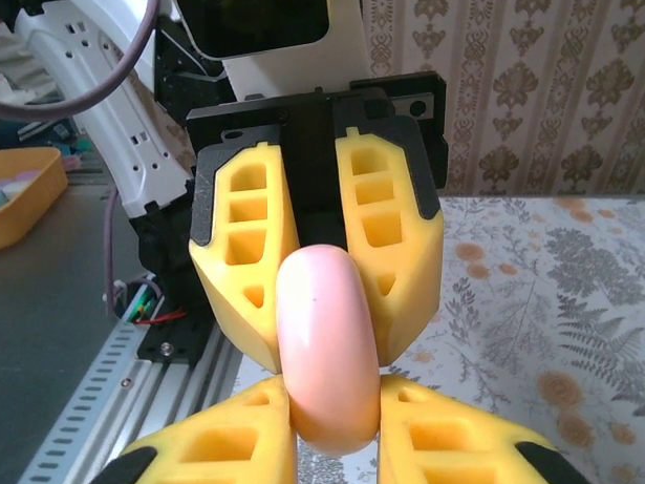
Between the surface at (45, 41) and the surface at (420, 325), the distance is 408mm.
Between the surface at (194, 66) and the surface at (545, 423), the distance is 406mm.
Between the surface at (555, 409) and the surface at (160, 37), the distance is 441mm.
The range from the camera to the surface at (194, 66) is 247mm.
From where the picture was taken, the surface at (45, 41) is about 351mm away.
The distance between the lens and the surface at (420, 325) is 103mm.
